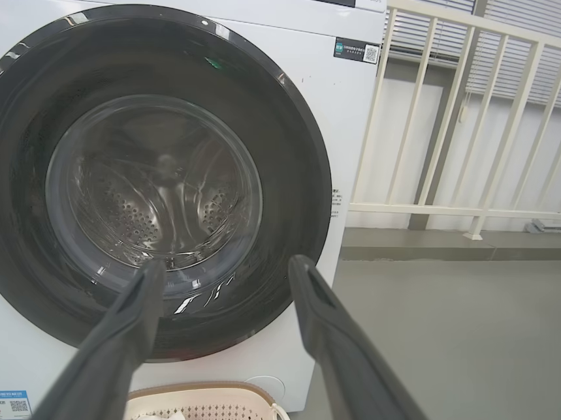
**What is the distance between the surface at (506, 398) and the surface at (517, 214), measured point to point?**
about 1304 mm

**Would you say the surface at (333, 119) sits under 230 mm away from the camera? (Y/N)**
N

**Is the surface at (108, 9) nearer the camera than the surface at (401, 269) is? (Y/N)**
Y

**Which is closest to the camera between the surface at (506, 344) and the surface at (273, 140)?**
the surface at (273, 140)

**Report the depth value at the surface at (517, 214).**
about 1907 mm

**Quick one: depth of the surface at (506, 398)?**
about 909 mm

